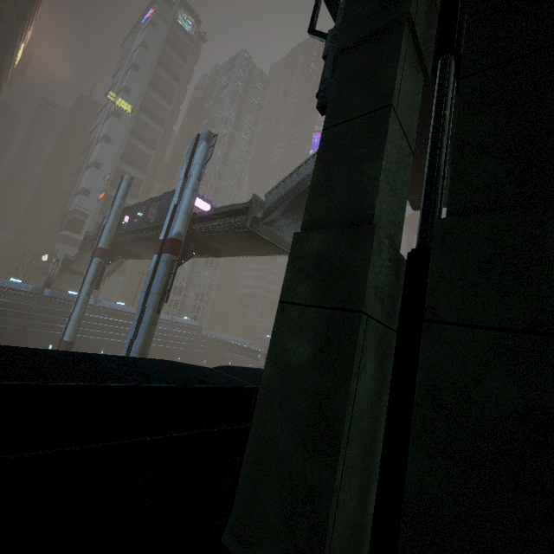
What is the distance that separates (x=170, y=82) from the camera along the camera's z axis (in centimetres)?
6256

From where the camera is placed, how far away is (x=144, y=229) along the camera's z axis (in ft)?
77.9

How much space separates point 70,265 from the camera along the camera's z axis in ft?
127

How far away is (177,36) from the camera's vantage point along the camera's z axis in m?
63.6

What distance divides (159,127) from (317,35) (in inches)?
2743

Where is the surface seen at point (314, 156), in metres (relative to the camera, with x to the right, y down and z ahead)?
(1.90, -6.08, 13.95)

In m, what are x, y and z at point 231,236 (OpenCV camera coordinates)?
(-2.92, -2.58, 17.78)

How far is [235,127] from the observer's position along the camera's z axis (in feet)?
245

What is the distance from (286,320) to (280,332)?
0.36 ft

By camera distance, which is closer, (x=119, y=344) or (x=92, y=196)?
(x=119, y=344)

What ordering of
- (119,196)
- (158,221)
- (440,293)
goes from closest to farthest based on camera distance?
(440,293), (158,221), (119,196)

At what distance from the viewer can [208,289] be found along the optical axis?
7031cm

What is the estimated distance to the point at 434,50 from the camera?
2.81m

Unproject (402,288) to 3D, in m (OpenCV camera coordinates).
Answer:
(1.12, 0.10, 2.49)

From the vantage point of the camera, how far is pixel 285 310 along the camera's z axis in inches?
90.9

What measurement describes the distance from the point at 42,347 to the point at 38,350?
42101mm

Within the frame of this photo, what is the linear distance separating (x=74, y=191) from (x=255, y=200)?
61.4m

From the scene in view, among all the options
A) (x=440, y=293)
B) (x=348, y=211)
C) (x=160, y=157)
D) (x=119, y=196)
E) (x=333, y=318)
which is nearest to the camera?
(x=440, y=293)

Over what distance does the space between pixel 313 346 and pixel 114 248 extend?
3148 cm

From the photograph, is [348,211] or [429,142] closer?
[348,211]

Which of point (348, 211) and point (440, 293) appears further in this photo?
point (348, 211)

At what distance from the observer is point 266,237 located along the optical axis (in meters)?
15.5

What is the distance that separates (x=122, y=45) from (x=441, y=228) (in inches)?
4357
